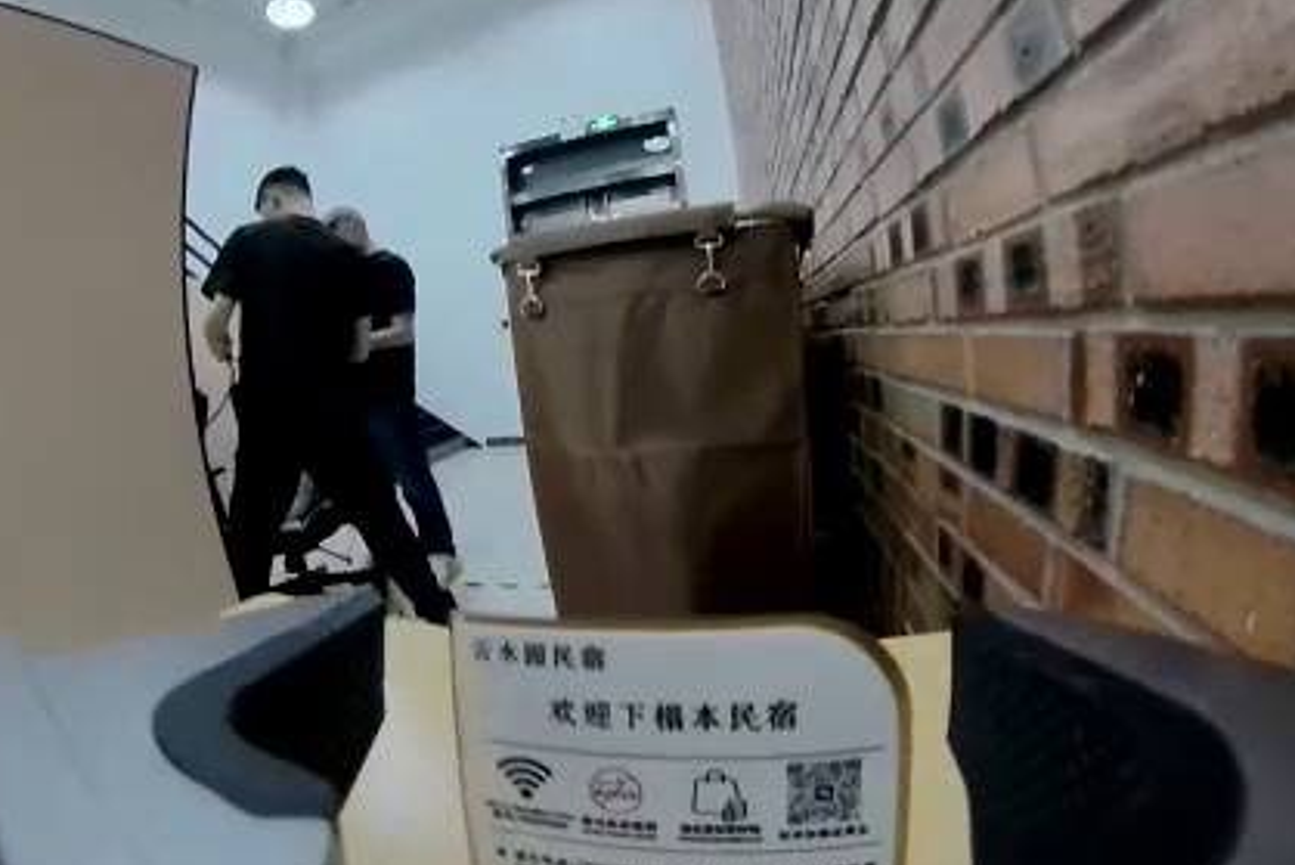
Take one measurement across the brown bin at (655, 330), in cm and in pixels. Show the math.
Real size ~ 35.4 cm
Opposite edges: (526, 412), (805, 409)
Size in pixels = sqrt((805 - 526)**2 + (412 - 409)**2) = 279 px
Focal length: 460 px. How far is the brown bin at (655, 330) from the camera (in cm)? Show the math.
Distance from the camera = focal length * real size / size in pixels = 460 * 35.4 / 279 = 58.4 cm
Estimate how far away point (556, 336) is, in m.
0.572
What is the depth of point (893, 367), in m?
0.515
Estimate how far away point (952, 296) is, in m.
0.341
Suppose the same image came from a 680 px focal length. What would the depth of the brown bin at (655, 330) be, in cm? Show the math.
Distance from the camera = focal length * real size / size in pixels = 680 * 35.4 / 279 = 86.3 cm
